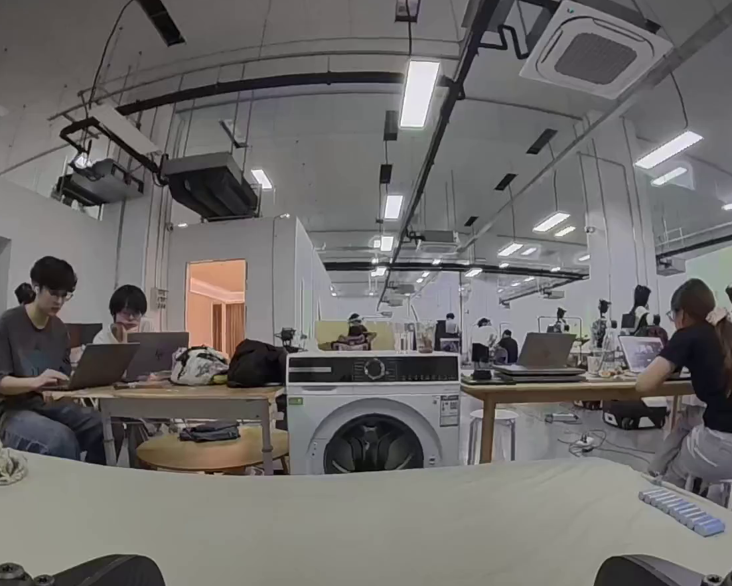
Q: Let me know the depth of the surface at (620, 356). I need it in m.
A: 1.496
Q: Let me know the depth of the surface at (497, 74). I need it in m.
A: 5.109
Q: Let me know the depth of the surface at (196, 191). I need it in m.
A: 5.074
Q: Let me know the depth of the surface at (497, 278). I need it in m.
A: 7.917
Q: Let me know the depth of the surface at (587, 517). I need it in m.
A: 0.493
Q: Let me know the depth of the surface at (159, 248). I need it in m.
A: 5.707
